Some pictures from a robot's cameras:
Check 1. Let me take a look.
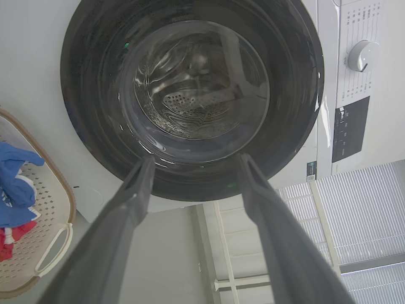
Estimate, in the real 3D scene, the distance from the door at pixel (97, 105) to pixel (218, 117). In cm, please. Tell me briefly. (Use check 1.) It's about 25.7 cm.
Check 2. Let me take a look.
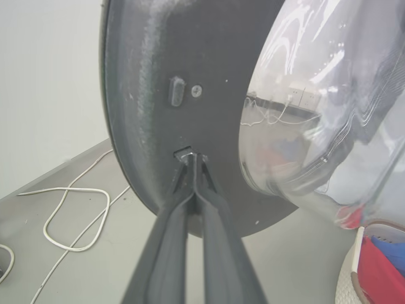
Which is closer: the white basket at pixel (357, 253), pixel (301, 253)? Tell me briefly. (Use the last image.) The white basket at pixel (357, 253).
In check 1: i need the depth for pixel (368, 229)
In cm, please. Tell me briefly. It's 174.3 cm away.
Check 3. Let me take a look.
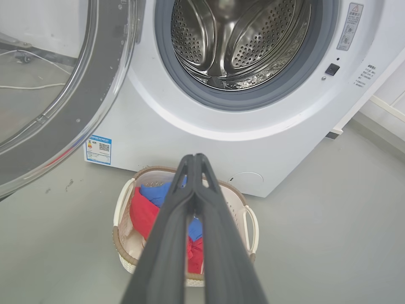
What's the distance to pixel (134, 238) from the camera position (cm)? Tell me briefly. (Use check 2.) The depth is 62.4 cm.
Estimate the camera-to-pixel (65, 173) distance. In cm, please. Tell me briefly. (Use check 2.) Estimated at 84.9 cm.
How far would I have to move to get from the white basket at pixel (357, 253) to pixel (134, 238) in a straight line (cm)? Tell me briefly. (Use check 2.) approx 56.4 cm
